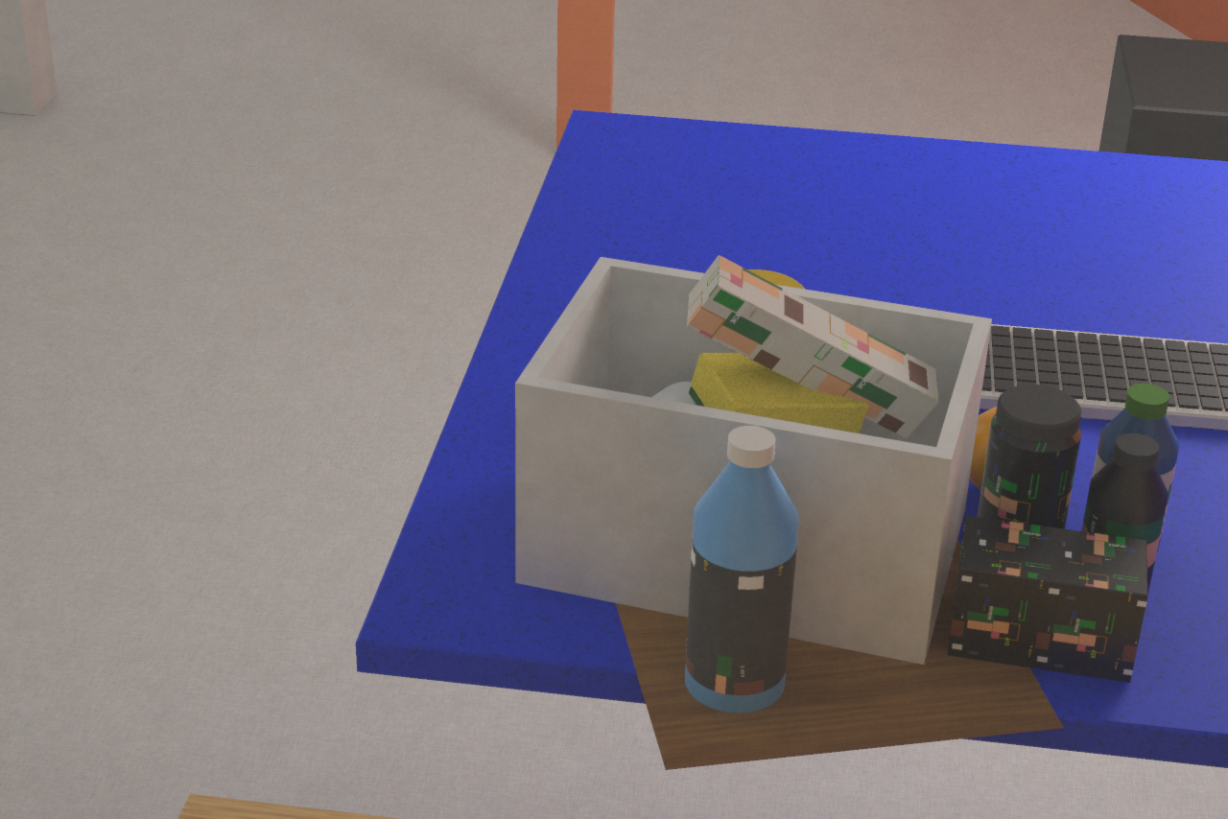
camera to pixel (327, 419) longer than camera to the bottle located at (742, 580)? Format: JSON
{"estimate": true}

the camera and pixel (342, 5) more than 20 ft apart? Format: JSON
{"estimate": false}

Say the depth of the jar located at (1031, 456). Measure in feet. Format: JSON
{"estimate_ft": 4.6}

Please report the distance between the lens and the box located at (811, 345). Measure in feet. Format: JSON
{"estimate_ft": 4.6}

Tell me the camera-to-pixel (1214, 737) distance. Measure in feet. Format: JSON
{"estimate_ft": 4.4}

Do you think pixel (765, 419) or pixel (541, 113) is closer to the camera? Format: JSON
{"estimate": "pixel (765, 419)"}

